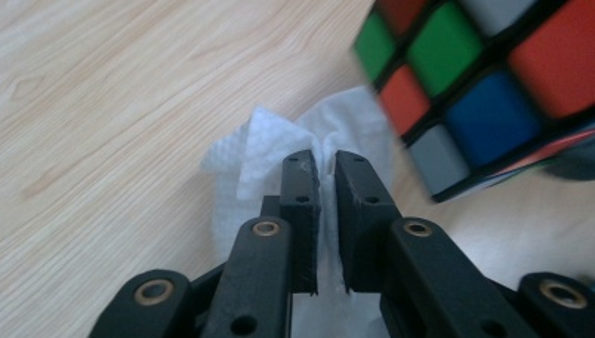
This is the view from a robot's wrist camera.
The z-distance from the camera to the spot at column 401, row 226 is seventy millimetres.
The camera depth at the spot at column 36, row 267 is one hundred forty-five millimetres.
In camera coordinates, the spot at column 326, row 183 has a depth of ninety-four millimetres.
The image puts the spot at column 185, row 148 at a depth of one hundred seventy-three millimetres.
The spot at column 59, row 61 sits one hundred ninety millimetres from the camera.
